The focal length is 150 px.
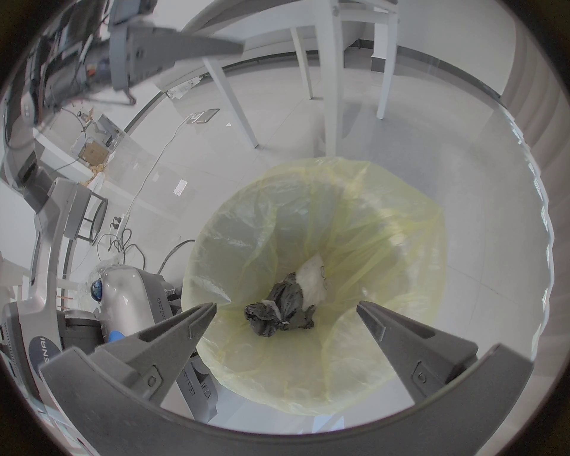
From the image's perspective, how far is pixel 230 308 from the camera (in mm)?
221

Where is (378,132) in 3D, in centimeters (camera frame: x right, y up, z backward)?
(35.9, 36.7, -47.3)

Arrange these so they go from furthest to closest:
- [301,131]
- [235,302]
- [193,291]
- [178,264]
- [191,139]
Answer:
[191,139]
[301,131]
[178,264]
[235,302]
[193,291]

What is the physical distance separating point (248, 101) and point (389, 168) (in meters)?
0.88

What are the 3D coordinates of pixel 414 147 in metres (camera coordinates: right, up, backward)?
(0.481, 0.301, -0.417)

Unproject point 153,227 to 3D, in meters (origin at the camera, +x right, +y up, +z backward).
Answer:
(-0.589, 0.004, -0.560)

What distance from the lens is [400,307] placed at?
125mm

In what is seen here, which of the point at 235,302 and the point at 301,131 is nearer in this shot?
the point at 235,302

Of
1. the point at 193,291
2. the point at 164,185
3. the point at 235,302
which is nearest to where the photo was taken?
the point at 193,291

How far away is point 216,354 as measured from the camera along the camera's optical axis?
0.14 m

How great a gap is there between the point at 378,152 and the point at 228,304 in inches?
23.60

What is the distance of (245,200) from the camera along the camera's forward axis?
19.6 centimetres

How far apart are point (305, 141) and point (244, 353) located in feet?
2.05

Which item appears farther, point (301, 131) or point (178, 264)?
point (301, 131)

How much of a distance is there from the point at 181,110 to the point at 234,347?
177.9cm

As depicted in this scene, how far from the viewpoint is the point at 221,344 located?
157 millimetres

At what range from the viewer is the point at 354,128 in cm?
50.2

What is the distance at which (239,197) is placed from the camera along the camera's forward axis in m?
0.19

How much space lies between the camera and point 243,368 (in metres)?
0.13

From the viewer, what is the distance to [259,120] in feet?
2.13

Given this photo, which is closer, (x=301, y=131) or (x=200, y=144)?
(x=301, y=131)

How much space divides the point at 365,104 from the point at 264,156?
554mm

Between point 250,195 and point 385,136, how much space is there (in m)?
0.59
